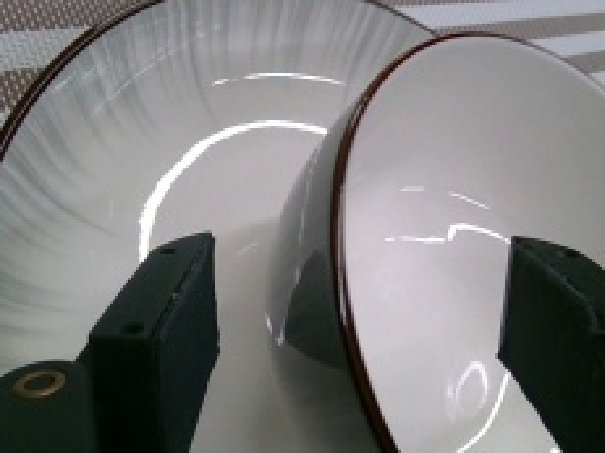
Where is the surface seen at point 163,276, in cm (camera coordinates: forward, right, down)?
(8.5, -2.1, 0.7)

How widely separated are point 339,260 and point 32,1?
0.418 ft

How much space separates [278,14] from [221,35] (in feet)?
0.062

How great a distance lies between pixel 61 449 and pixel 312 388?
4.1 centimetres

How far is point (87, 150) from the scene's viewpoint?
13.2 centimetres

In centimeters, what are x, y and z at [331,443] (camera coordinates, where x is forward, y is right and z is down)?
(8.8, 0.5, 3.4)

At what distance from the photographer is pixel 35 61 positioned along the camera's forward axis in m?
0.152

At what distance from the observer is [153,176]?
0.146 m

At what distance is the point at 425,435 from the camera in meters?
0.154

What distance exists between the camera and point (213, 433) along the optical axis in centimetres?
13.6

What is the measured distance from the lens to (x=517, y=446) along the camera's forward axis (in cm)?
15.7

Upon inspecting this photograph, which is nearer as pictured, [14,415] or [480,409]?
[14,415]

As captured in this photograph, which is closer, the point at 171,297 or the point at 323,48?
the point at 171,297

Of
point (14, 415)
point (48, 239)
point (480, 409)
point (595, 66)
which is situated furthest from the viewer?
point (595, 66)

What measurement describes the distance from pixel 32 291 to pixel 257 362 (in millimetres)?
57

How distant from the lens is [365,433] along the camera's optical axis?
0.077 metres

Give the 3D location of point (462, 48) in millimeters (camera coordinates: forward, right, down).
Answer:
(121, 34, -38)

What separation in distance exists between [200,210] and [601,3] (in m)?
0.278

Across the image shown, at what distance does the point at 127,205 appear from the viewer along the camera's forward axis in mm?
140

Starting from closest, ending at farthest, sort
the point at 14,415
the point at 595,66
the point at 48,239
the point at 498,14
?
the point at 14,415, the point at 48,239, the point at 498,14, the point at 595,66

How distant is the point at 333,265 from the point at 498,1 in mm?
231

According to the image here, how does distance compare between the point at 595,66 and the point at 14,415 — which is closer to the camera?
the point at 14,415

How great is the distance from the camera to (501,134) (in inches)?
5.85
